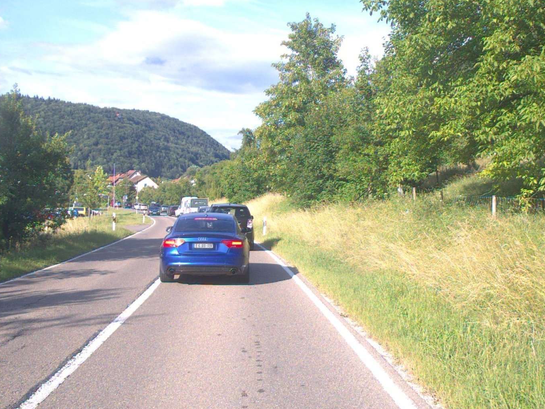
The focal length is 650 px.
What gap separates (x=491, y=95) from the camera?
14873mm

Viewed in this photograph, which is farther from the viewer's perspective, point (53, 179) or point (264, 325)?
point (53, 179)

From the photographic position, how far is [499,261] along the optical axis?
33.3 ft

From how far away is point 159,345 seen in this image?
23.7ft

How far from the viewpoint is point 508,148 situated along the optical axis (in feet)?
46.6

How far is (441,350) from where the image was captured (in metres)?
6.88

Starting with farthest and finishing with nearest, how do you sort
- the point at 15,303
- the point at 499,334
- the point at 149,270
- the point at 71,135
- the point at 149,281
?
the point at 71,135 → the point at 149,270 → the point at 149,281 → the point at 15,303 → the point at 499,334

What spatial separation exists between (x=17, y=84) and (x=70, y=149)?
2.71 m

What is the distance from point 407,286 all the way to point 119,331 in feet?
16.6

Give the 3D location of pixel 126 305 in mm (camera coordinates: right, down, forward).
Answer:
(-2254, 1483, 9996)

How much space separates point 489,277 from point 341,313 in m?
2.27

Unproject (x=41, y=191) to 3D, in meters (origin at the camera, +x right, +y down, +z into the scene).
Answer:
(-7.83, -0.43, 22.07)

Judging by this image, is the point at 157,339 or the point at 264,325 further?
the point at 264,325

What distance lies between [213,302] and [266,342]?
3.32 metres

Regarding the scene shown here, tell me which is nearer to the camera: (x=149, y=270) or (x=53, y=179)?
(x=149, y=270)

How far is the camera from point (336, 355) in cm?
681

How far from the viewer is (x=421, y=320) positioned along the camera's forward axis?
8.45 m

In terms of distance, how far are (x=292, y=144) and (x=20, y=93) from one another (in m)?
25.6

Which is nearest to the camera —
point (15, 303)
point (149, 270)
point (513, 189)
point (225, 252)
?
point (15, 303)

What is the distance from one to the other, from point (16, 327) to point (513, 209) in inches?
545

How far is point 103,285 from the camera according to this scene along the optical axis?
41.4 ft

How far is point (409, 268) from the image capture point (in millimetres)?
11671

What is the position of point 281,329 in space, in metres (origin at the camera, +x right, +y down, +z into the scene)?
(0.11, 1.52, 8.23)
